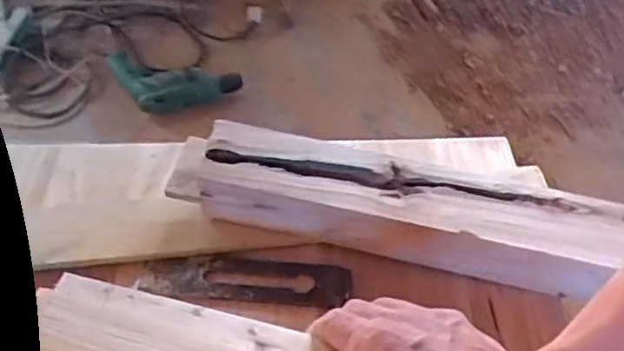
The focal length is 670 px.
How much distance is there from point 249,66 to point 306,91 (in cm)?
12.7

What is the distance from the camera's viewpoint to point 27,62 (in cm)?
143.9

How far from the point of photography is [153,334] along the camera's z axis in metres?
0.43

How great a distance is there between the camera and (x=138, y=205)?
0.58 m

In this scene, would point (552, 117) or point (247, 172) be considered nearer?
point (247, 172)

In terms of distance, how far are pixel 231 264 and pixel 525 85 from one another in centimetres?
116.5

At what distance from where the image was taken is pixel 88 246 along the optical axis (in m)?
0.53

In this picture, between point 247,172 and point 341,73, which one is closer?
point 247,172

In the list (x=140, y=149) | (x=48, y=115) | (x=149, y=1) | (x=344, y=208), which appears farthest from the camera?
(x=149, y=1)

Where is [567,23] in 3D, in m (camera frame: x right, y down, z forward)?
(0.614, -0.365, 1.605)

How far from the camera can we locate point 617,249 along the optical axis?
48.8 cm

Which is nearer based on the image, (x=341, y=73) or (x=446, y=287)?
(x=446, y=287)

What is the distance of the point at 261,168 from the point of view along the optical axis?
0.51m

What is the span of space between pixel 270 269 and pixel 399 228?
110 mm

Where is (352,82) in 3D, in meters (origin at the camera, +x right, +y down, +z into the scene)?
(0.085, -0.194, 1.401)

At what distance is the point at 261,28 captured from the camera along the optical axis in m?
1.53

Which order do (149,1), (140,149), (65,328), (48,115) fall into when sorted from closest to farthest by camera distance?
1. (65,328)
2. (140,149)
3. (48,115)
4. (149,1)

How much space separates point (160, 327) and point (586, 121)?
125.6cm

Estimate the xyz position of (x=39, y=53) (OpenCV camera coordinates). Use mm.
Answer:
(-585, -262, 1431)

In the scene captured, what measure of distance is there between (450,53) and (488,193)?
1104 mm

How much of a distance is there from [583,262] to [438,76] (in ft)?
3.40

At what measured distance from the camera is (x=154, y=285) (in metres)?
0.52

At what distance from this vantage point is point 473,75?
1529 mm
